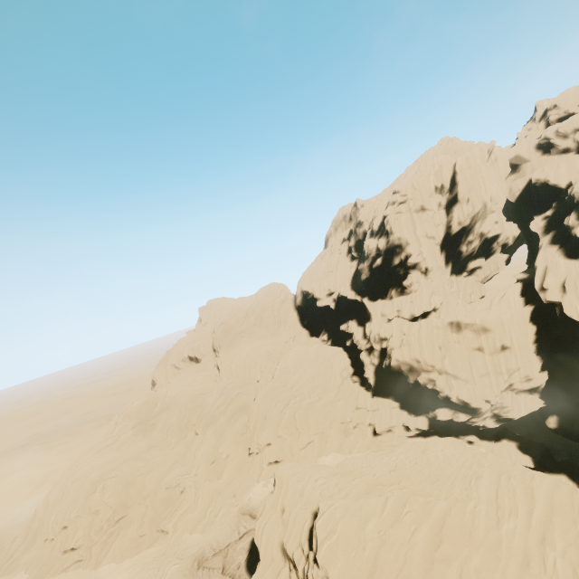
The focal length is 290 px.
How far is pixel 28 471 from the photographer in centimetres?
5844

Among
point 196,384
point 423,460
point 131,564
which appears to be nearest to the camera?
point 423,460

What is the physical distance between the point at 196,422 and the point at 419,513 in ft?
118

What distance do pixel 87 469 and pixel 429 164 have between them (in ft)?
212

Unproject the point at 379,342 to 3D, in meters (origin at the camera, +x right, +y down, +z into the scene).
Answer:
(14.04, 8.26, 45.16)

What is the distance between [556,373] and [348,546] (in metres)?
34.2

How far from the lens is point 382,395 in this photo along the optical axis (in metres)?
46.0

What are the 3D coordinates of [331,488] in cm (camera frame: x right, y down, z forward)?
(336, 1586, 2312)

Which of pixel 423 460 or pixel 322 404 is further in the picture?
pixel 322 404

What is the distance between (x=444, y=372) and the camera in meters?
38.8

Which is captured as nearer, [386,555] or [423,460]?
[386,555]

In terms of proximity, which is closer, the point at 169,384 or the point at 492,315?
the point at 492,315

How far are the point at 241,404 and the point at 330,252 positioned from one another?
121 ft

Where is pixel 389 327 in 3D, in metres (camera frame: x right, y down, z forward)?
(15.14, 5.69, 43.84)

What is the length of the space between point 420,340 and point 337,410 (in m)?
17.8

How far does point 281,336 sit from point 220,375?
51.2ft

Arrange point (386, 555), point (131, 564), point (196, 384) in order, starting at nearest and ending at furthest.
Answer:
point (386, 555)
point (131, 564)
point (196, 384)

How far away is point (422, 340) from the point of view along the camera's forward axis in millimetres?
39875

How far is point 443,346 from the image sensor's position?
129 feet

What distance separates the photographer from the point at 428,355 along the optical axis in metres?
39.4

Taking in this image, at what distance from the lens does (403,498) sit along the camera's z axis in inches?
806

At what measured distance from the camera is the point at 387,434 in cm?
4438

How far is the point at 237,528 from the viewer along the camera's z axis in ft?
118
